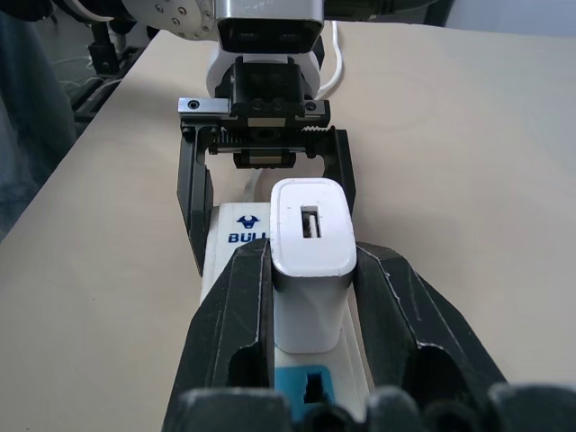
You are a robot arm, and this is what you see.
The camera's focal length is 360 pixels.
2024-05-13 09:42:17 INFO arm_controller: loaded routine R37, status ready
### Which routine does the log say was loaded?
Routine R37

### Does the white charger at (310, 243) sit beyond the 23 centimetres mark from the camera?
no

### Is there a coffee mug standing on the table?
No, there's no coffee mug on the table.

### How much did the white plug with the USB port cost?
I can't tell from the photo what it cost.

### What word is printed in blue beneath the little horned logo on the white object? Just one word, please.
BULL

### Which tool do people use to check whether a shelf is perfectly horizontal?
A spirit level

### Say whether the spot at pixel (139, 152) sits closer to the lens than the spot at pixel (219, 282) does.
no

